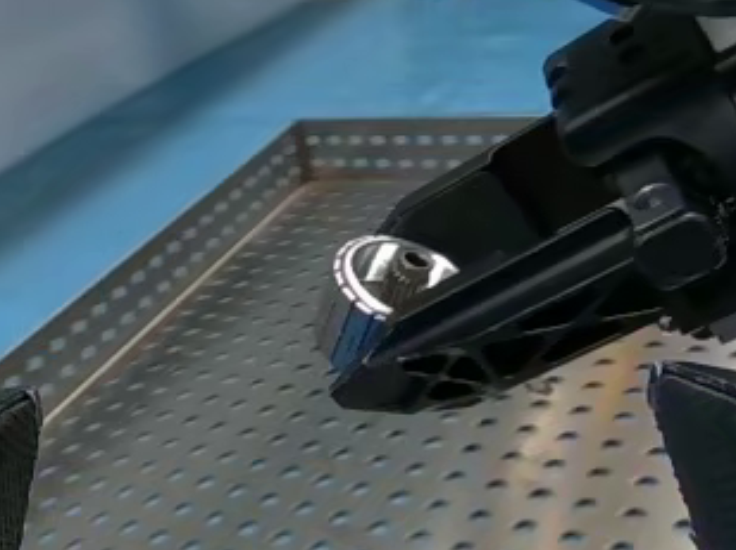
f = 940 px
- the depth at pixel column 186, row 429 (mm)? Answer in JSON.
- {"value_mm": 395}
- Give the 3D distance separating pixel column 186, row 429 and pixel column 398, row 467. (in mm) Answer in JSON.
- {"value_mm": 96}
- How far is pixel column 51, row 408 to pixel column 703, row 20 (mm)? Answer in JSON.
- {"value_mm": 345}
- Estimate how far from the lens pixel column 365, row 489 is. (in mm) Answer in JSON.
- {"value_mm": 349}
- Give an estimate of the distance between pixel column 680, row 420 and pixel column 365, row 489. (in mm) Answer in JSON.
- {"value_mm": 253}
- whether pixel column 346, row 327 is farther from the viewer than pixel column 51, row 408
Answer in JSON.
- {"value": false}
